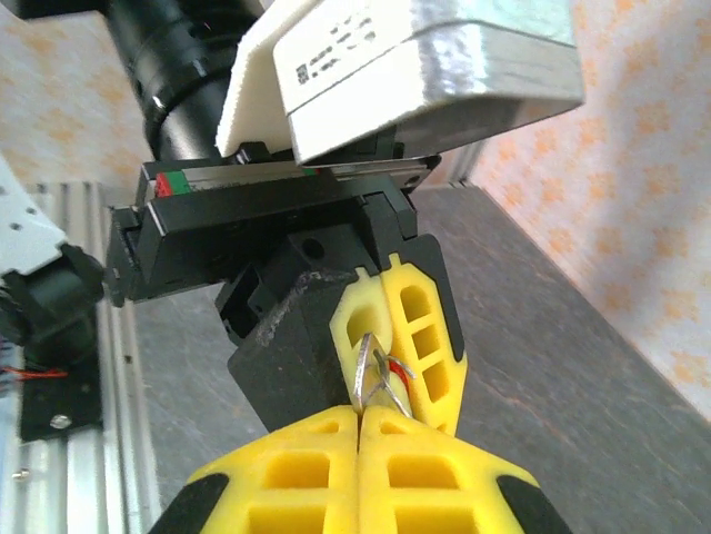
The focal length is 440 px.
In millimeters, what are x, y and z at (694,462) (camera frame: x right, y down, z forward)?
(440, 261, 566)

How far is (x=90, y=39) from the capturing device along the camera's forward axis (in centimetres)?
54.6

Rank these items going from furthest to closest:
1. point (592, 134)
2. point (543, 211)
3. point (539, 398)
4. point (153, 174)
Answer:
point (543, 211) > point (592, 134) > point (539, 398) > point (153, 174)

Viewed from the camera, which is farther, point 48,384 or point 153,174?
point 48,384

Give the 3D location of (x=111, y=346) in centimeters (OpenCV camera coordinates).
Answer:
(-28.5, 9.5, 49.5)

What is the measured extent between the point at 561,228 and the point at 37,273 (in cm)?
78.5

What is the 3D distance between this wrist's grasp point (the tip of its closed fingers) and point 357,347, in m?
0.021

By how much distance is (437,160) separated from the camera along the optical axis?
0.510 feet

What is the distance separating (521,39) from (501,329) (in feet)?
2.086

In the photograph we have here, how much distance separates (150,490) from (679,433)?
0.665m

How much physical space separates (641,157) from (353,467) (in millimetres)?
763

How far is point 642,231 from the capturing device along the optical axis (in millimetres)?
676

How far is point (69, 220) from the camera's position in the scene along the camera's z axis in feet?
2.016

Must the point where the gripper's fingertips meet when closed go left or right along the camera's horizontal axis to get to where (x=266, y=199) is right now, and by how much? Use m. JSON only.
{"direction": "left", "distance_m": 0.022}

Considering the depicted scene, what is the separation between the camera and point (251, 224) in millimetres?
101

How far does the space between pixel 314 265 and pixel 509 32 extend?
64mm

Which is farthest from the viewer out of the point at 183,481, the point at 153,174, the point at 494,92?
the point at 183,481

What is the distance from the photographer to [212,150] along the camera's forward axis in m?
0.126

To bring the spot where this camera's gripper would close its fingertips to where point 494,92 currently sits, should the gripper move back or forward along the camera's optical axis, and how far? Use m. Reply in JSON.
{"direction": "back", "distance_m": 0.033}

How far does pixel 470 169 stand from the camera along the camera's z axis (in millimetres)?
987

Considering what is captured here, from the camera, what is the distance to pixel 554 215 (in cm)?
81.3

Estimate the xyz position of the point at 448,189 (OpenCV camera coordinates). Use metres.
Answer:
(0.186, -0.155, 0.914)

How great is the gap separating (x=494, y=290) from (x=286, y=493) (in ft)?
2.288

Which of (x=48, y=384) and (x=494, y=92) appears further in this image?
(x=48, y=384)

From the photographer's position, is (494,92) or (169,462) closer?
(494,92)

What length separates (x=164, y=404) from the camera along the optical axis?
18.18 inches

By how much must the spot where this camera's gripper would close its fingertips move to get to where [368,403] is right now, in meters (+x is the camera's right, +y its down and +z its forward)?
(0.001, -0.004, 0.004)
